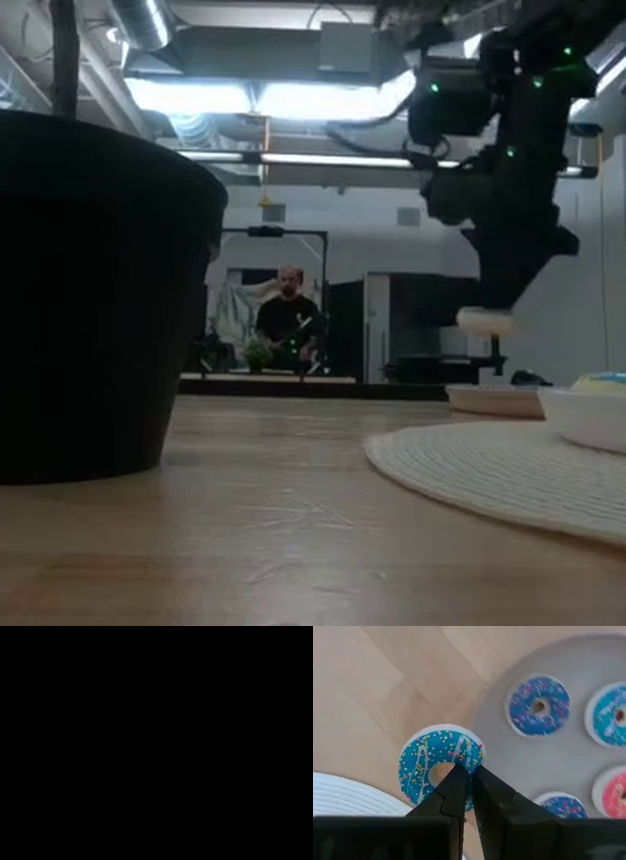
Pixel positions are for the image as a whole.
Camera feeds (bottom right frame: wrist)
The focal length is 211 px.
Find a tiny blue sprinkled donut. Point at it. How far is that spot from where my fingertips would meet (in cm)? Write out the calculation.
Where the fingertips would meet: at (469, 778), depth ≈ 10.9 cm
Tiny blue sprinkled donut: at (437, 758), depth ≈ 10.4 cm
Forward = object depth − fingertip depth = 10.4 − 10.9 = -0.5 cm
Right of the fingertips ≈ -1.6 cm
Down from the fingertips ≈ -1.1 cm
Straight-line distance = √(forward² + right² + down²) = √((-0.5)² + (-1.6)² + (-1.1)²) = 2.0 cm
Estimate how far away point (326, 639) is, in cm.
17.8
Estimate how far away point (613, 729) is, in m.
0.160
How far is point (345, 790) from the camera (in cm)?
19.7
